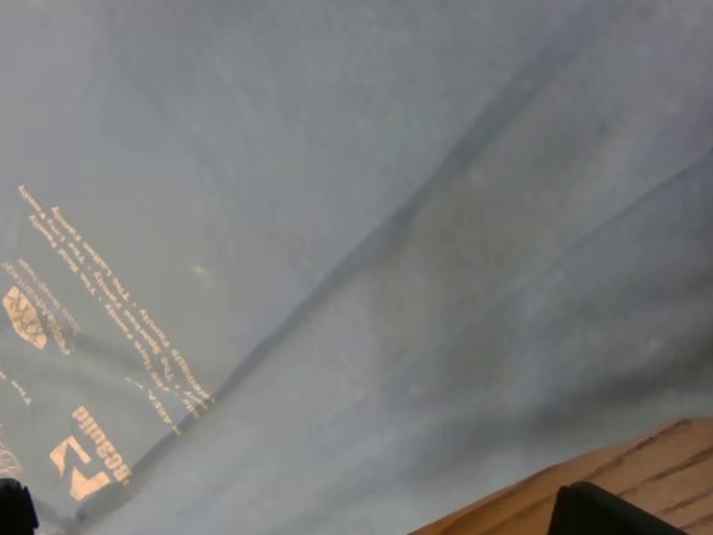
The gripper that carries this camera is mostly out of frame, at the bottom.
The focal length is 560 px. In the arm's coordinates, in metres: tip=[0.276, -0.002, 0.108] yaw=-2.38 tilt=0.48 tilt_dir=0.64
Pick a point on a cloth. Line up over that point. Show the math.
Cloth: at (256, 266)
Where the gripper would land: (448, 298)
Error right in the picture ≈ -0.078 m
Error up in the picture ≈ 0.000 m
Picture right, in the arm's axes = (cos(yaw), sin(yaw)) = (cos(-2.38), sin(-2.38)) = (-0.724, -0.690)
Picture up, in the arm's axes = (-sin(yaw), cos(yaw)) = (0.690, -0.724)
Move = error right * picture right + error up * picture up = -0.078 * (-0.724, -0.690) + 0.000 * (0.690, -0.724) = (0.056, 0.054) m
New position = tip + move = (0.276, -0.002) + (0.056, 0.054) = (0.332, 0.052) m
Distance to move = sqrt(0.056^2 + 0.054^2) = 0.078 m
Lined up before the move (within 0.02 m)? 0.078 >= 0.02, so no
